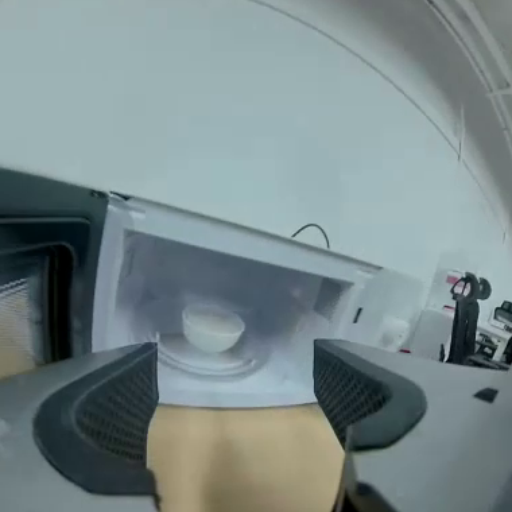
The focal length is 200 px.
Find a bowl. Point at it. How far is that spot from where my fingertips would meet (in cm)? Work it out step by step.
Where the fingertips would meet: pixel (248, 336), depth ≈ 11.0 cm
Bowl: pixel (212, 329), depth ≈ 25.9 cm
Ahead = object depth - fingertip depth = 25.9 - 11.0 = 14.9 cm
Right of the fingertips ≈ -3.8 cm
Down from the fingertips ≈ 6.2 cm
Distance = √(ahead² + right² + down²) = √(14.9² + (-3.8)² + 6.2²) = 16.6 cm
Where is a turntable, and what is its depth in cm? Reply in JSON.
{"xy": [205, 363], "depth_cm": 24.6}
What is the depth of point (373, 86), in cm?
80.1
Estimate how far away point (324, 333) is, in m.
0.253
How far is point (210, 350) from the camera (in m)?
0.261
